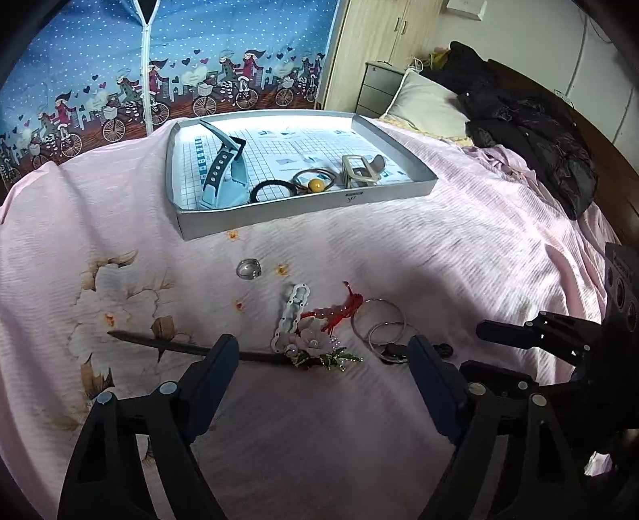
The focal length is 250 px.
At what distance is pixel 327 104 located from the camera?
1.136m

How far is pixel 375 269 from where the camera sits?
23.3 cm

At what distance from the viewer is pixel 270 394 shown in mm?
135

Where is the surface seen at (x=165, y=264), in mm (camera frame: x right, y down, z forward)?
(-133, 2, 185)

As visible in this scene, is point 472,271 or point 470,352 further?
point 472,271

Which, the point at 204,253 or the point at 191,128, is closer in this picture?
the point at 204,253

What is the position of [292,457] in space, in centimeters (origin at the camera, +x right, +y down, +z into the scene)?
(-1.5, 10.9, 10.4)

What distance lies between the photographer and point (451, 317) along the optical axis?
20.3cm

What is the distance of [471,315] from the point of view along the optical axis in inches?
8.15

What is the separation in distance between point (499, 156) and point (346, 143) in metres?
0.564

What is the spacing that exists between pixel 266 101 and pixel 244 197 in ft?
2.982

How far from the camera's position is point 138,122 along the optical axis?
0.630 m

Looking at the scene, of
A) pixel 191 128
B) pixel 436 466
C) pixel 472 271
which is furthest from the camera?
pixel 191 128

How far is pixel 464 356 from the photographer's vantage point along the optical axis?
0.175 metres

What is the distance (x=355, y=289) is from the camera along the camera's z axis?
8.48 inches

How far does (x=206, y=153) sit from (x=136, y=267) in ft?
0.678

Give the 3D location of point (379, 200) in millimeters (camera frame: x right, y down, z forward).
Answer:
(76, -76, 303)

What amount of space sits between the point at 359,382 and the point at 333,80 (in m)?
1.336

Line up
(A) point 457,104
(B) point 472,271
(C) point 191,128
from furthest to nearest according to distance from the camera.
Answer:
(A) point 457,104 > (C) point 191,128 > (B) point 472,271

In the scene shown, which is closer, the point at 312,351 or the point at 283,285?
the point at 312,351

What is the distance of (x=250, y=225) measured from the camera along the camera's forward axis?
9.50 inches

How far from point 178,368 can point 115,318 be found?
69mm

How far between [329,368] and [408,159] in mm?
361
